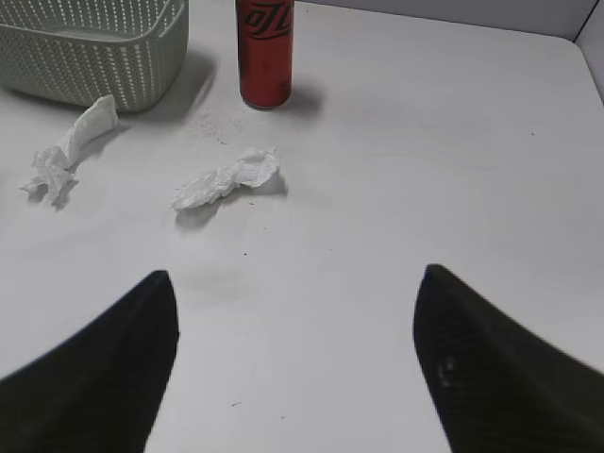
Query: The twisted wad near (65, 150), left or right of the fingertips, and how much? A rough figure will do.
Result: From here, 212 mm left.
Query: how far forward must the claw go to be level with the twisted wad near (65, 150)
A rough figure will do.
Result: Something like 326 mm.
